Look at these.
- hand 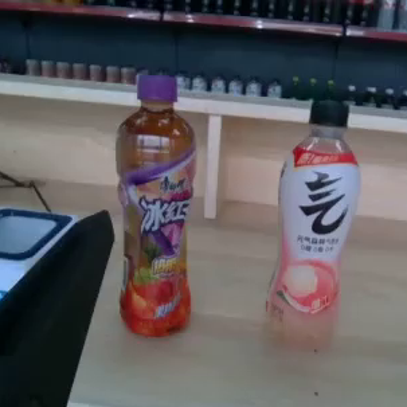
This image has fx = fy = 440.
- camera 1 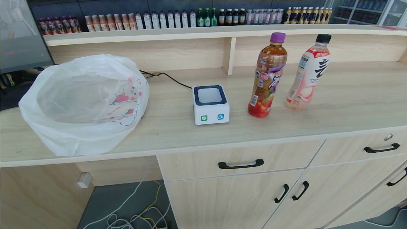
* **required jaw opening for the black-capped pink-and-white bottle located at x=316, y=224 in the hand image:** 56 millimeters
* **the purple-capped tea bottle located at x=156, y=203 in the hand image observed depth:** 334 millimeters
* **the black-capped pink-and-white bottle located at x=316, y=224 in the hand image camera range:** 346 millimeters
